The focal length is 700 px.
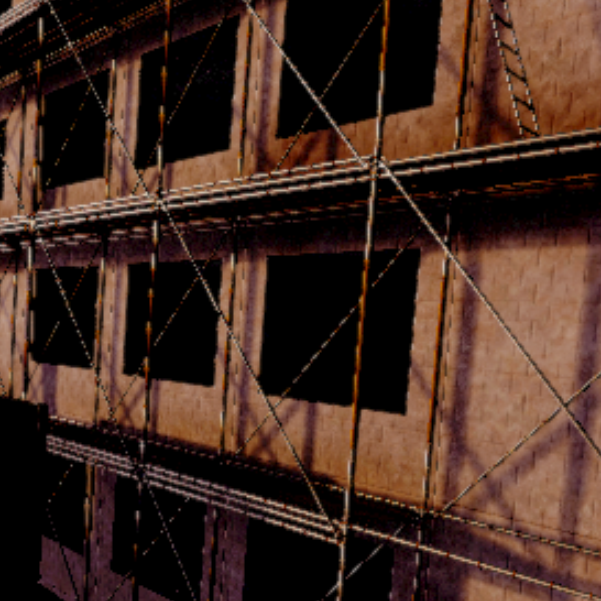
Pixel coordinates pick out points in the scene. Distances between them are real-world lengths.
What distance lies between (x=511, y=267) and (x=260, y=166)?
4.85 meters

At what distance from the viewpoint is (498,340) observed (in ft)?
27.7

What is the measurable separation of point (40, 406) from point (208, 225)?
433cm

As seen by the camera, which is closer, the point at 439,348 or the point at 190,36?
the point at 439,348

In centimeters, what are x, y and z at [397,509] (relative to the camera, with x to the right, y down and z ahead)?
(122, 267, 858)

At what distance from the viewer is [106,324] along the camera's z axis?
47.8 feet

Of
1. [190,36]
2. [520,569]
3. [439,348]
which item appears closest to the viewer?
[520,569]

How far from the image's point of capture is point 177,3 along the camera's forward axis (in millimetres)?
13323

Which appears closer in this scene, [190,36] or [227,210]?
[227,210]

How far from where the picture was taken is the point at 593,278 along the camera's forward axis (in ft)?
25.5

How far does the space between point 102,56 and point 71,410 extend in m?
7.48

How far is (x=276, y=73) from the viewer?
11689 millimetres

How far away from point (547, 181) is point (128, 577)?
1052 centimetres

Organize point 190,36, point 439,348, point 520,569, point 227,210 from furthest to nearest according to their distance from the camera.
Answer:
point 190,36, point 227,210, point 439,348, point 520,569

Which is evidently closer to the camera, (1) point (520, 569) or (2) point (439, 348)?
(1) point (520, 569)

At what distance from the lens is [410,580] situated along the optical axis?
29.0 ft

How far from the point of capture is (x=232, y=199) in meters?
9.41

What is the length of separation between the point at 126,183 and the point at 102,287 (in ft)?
6.90

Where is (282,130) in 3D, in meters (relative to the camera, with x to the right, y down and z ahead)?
(-0.29, -2.57, 11.65)

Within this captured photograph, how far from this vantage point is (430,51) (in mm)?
14498

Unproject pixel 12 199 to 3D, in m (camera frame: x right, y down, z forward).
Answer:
(-7.21, -2.37, 18.11)

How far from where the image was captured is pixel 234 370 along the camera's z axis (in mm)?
11675

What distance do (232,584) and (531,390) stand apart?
615cm
